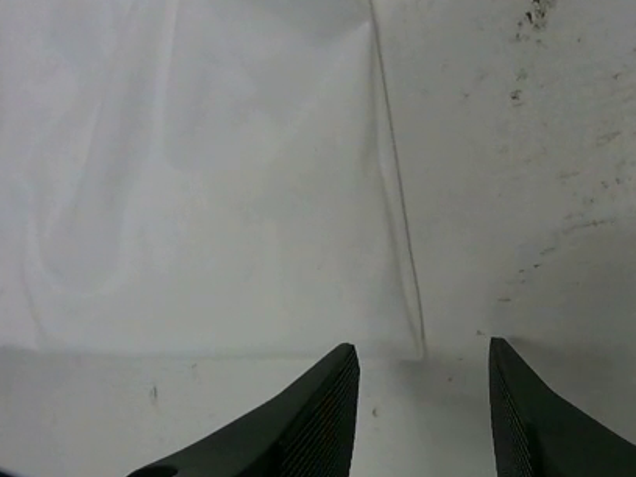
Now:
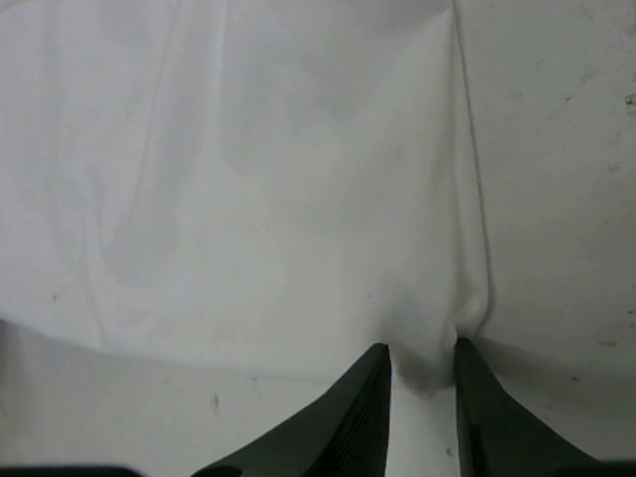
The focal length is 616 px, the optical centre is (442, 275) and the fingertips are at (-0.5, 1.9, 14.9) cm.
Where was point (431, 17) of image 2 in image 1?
[354, 28]
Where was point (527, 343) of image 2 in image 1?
[441, 305]
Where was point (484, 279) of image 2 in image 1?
[405, 252]
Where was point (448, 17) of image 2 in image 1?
[368, 28]
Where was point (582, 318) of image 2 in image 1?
[484, 279]
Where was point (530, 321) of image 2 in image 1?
[443, 286]
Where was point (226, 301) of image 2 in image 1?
[168, 294]
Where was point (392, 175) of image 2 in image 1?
[323, 166]
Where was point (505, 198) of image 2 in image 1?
[420, 180]
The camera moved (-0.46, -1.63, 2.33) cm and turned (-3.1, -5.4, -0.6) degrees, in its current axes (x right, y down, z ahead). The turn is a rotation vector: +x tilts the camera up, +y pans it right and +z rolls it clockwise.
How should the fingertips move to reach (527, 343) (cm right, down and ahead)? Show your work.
Match in image 1: (441, 305)
Lens distortion: small
Corrected for the turn = (441, 305) rotated by (3.1, 5.4, 0.6) degrees = (499, 272)
Parallax in y = 272 − 343 = -71 px
Pixels from centre = 272 − 275 = -3 px
Depth = (focal length × move down − pixels from centre × move ahead) ÷ parallax = (616 × (-1.63) − (-3) × 2.33) ÷ (-71) = (-1004.08 − (-6.99)) ÷ (-71) = -997.09 ÷ (-71) = 14.0 cm
Right of the camera = (x − centre x) × depth ÷ focal length = (527 − 442) × 14.0 ÷ 616 = 1.9 cm
Down from the camera = (y − centre y) × depth ÷ focal length = (343 − 275) × 14.0 ÷ 616 = 1.5 cm
Offset = (right, down, depth) − fingertips = (1.9, 1.5, 14.0) − (-0.5, 1.9, 14.9) = (2.4, -0.4, -0.9) cm
Between the fingers? maybe
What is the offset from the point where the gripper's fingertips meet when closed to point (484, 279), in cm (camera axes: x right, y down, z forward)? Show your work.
Match in image 1: (405, 252)
Lens distortion: small
Corrected for the turn = (405, 252) rotated by (3.1, 5.4, 0.6) degrees = (464, 218)
Parallax in y = 218 − 279 = -61 px
Pixels from centre = 218 − 275 = -57 px
Depth = (focal length × move down − pixels from centre × move ahead) ÷ parallax = (616 × (-1.63) − (-57) × 2.33) ÷ (-61) = (-1004.08 − (-132.81)) ÷ (-61) = -871.27 ÷ (-61) = 14.3 cm
Right of the camera = (x − centre x) × depth ÷ focal length = (484 − 442) × 14.3 ÷ 616 = 1.0 cm
Down from the camera = (y − centre y) × depth ÷ focal length = (279 − 275) × 14.3 ÷ 616 = 0.1 cm
Offset = (right, down, depth) − fingertips = (1.0, 0.1, 14.3) − (-0.5, 1.9, 14.9) = (1.5, -1.8, -0.6) cm
Between the fingers? maybe
